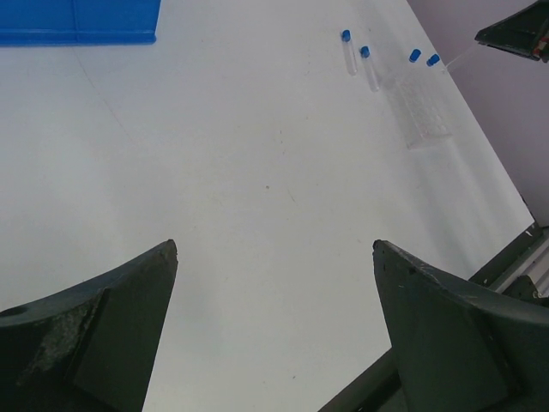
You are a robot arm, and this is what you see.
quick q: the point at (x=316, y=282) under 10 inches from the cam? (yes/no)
No.
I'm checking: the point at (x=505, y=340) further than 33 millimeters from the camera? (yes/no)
Yes.
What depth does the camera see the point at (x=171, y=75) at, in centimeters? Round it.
41
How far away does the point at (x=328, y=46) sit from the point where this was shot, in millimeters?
550
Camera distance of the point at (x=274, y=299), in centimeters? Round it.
37
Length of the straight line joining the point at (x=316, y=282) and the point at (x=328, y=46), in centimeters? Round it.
39
